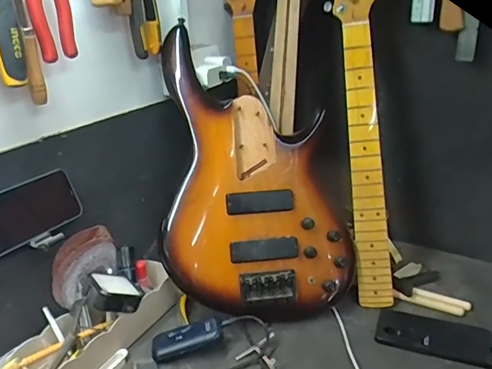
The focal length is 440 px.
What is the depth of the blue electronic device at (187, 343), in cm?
66.6
